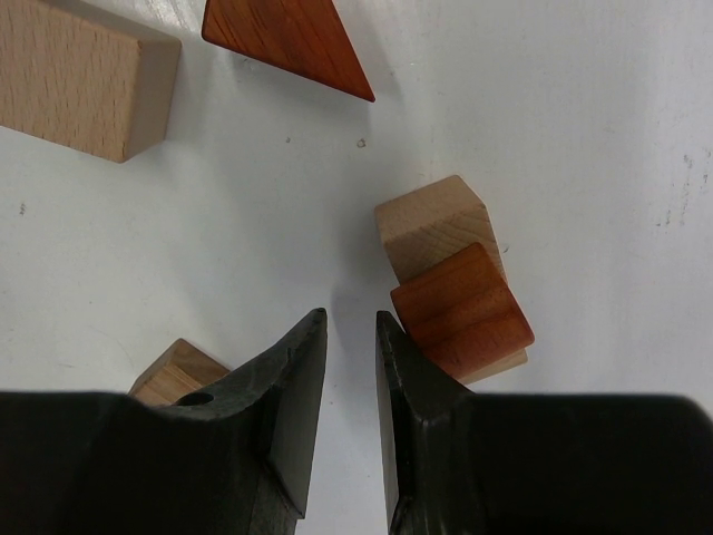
If you number the objects in this photo along a horizontal line so that the reddish-brown block located at (462,313) gets a larger number than the red triangle, do you start counting from the right or left?
a: right
b: left
b
Along the image's horizontal, which way should someone push the reddish-brown block located at (462,313) to move it toward the tan block located at (78,78), right or left?
a: left
b: right
a
If you faced the camera, which of your ears, right or left, would be nearer to the tan block located at (78,78)?
a: right
b: left
a
